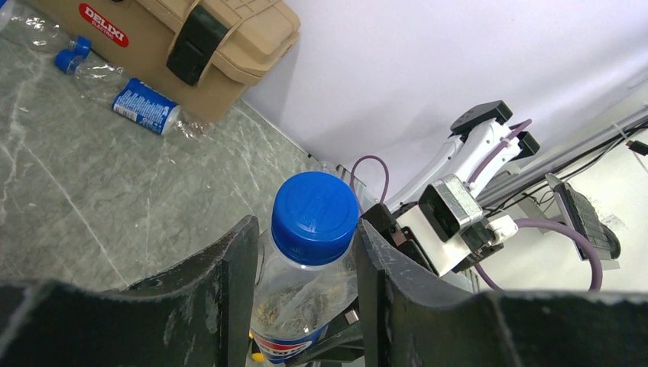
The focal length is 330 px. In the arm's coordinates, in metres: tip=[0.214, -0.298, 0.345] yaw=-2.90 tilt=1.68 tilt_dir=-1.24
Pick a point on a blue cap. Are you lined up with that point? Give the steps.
Blue cap: at (315, 206)
Where the gripper would land, going straight down: below the picture
Offset right in the picture ≈ -0.019 m
Offset up in the picture ≈ -0.022 m, after correcting for the viewing angle (in raw pixels, the point is above the landing spot)
Picture right, in the arm's axes = (cos(yaw), sin(yaw)) = (cos(-2.90), sin(-2.90)) = (-0.971, -0.239)
Picture up, in the arm's axes = (-sin(yaw), cos(yaw)) = (0.239, -0.971)
Move = offset right * picture right + offset up * picture up = -0.019 * (-0.971, -0.239) + (-0.022) * (0.239, -0.971) = (0.013, 0.026) m
New position = tip + move = (0.214, -0.298) + (0.013, 0.026) = (0.227, -0.272) m
Distance to move = sqrt(0.013^2 + 0.026^2) = 0.029 m
Lined up (within 0.02 m)? 0.029 >= 0.02, so no
